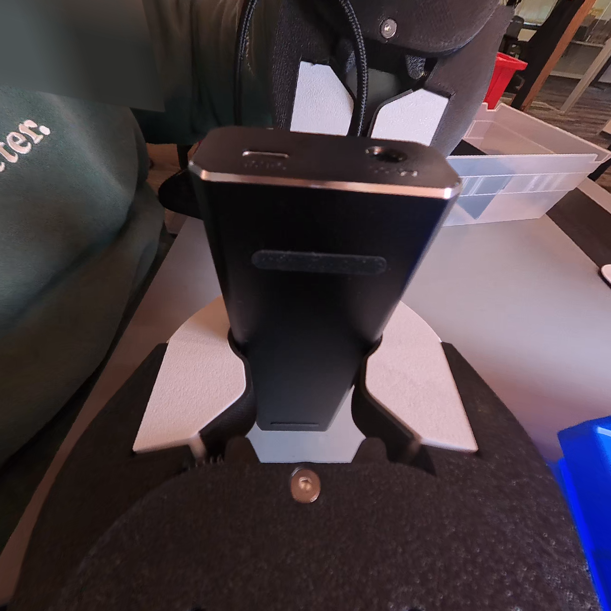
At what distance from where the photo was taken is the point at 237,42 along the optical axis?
117mm

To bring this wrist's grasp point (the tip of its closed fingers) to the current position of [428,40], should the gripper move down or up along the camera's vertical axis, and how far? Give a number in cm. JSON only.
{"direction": "up", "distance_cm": 9.4}

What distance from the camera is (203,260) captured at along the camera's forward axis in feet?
0.937

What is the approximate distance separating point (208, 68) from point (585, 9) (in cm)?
426.6

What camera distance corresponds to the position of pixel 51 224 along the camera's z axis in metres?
0.182

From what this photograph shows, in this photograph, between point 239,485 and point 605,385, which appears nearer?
point 239,485

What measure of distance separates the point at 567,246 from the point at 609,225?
0.461ft

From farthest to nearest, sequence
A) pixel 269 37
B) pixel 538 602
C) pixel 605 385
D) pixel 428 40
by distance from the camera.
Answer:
pixel 605 385, pixel 269 37, pixel 428 40, pixel 538 602

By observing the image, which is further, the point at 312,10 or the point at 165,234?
the point at 165,234

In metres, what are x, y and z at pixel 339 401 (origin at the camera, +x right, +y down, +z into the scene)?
(0.015, 0.043, 0.115)

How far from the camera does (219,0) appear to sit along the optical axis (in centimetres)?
23.7

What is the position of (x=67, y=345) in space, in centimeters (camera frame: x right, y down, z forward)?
(-16.4, 2.7, 17.7)

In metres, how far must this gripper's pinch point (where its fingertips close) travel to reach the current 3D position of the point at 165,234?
0.258

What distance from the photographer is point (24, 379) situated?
0.513ft

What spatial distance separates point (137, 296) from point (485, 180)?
0.420 meters

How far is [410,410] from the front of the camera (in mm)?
68

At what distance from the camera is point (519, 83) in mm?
2655

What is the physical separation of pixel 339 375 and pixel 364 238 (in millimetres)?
61

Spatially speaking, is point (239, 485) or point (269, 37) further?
point (269, 37)

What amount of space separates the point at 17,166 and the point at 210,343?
0.654 feet

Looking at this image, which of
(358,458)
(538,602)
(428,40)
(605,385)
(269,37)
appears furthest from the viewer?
(605,385)

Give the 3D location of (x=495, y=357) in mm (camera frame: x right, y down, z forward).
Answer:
(180, 50, 243)

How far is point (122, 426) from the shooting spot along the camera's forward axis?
0.208ft

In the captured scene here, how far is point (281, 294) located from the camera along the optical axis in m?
0.066

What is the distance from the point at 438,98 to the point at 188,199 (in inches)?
12.06

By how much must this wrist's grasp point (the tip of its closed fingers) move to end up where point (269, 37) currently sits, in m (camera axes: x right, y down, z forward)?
(-0.027, -0.198, 0.053)

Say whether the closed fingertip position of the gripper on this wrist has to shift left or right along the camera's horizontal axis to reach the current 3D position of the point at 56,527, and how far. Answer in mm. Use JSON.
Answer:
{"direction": "left", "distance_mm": 45}
